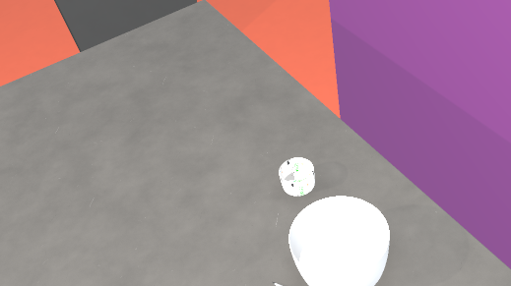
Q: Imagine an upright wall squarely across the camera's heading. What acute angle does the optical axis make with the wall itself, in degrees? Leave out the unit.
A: 47
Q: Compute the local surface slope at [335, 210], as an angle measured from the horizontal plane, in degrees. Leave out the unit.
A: 84
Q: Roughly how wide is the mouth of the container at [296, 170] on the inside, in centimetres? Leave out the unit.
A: 5.0
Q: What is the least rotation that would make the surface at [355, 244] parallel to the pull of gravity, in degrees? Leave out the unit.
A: 90
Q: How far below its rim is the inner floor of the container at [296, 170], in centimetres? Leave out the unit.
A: 2.8
